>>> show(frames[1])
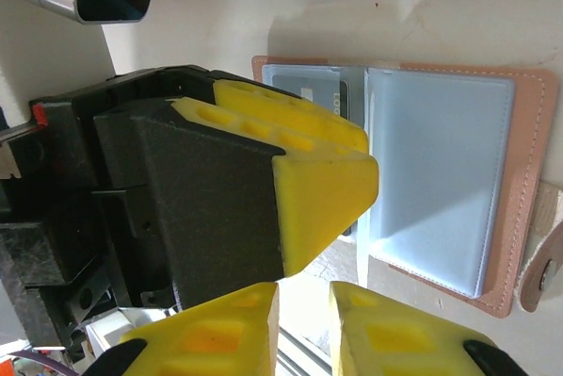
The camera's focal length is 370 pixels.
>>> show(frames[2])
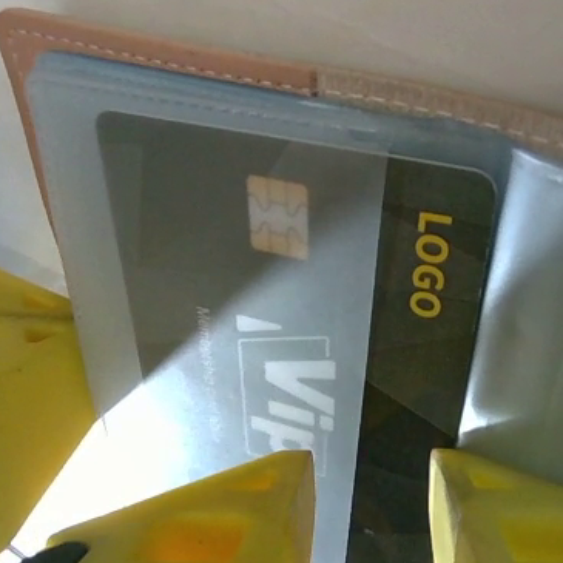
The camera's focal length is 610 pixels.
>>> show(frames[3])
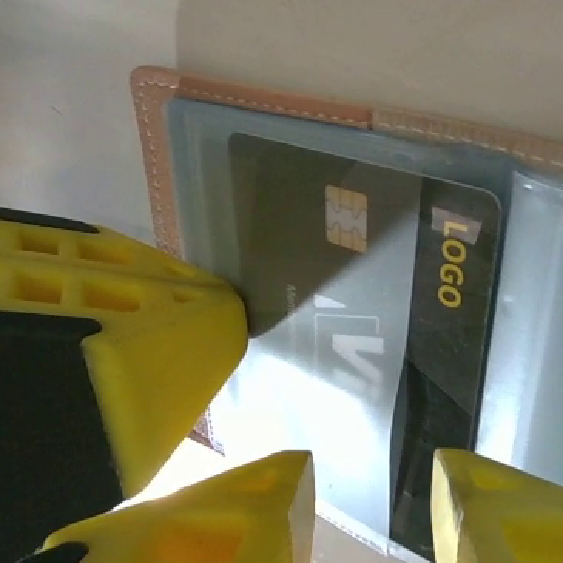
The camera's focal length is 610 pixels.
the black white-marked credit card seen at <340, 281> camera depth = 12 centimetres
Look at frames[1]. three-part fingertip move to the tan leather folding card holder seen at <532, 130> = 8 centimetres to the right, 3 centimetres up, 5 centimetres forward
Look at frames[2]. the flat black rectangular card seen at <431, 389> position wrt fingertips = 1 centimetre to the right, 2 centimetres up, 0 centimetres forward
